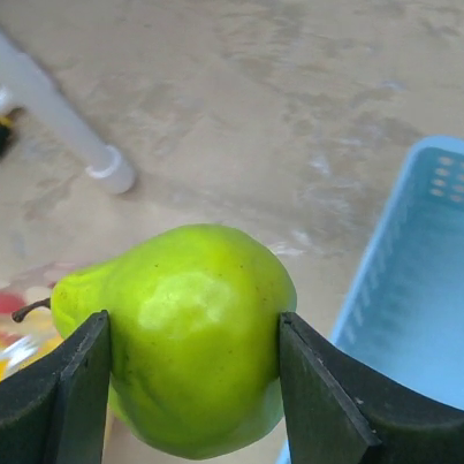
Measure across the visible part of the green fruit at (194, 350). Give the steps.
Actual span ≈ 6.5 cm
Edges: (146, 240), (237, 448)
Span in pixels = √((237 − 146)² + (448 − 240)²) = 227 px
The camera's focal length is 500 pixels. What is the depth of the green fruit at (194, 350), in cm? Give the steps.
Depth = focal length × actual span / span in pixels = 500 × 6.5 / 227 = 14.3 cm
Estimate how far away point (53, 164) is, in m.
0.552
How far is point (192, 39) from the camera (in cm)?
55.9
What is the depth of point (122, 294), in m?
0.141
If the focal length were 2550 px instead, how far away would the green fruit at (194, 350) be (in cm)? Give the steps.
Depth = focal length × actual span / span in pixels = 2550 × 6.5 / 227 = 73.0 cm
